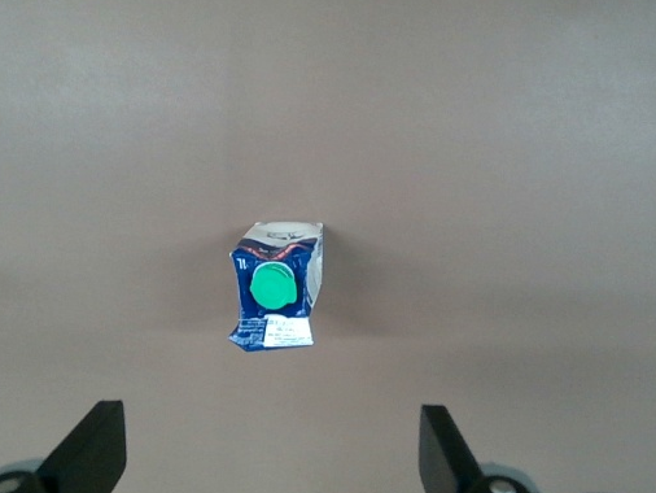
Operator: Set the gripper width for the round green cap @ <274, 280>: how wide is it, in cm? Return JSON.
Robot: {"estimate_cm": 3.3}
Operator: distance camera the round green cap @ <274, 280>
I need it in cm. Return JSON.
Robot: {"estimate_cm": 36.3}
